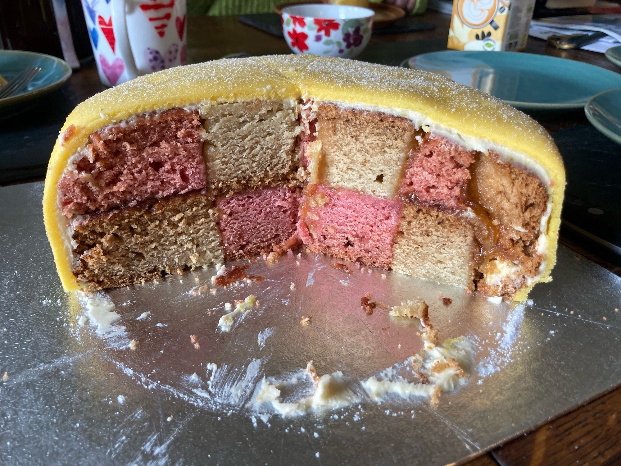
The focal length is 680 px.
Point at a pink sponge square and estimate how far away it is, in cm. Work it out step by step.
Position in the image: (136, 163)
Opposite edges: (61, 194), (201, 136)
Apparent span = √((201 − 61)² + (194 − 136)²) = 152 px
Physical span ≈ 5.8 cm
Distance from the camera = focal length × physical span / apparent span = 680 × 5.8 / 152 = 25.9 cm
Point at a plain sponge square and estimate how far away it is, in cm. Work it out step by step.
Position in the image: (362, 148)
Opposite edges: (318, 127), (402, 168)
Apparent span = √((402 − 318)² + (168 − 127)²) = 93 px
Physical span ≈ 3.7 cm
Distance from the camera = focal length × physical span / apparent span = 680 × 3.7 / 93 = 27.1 cm
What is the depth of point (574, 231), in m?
0.289
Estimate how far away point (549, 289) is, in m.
0.270
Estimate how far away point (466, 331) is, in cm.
25.3
